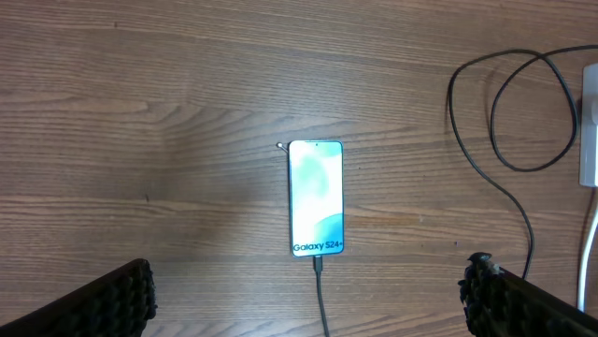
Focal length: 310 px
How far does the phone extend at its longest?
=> 156 millimetres
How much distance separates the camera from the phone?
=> 412 millimetres
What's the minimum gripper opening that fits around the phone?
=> 75 millimetres
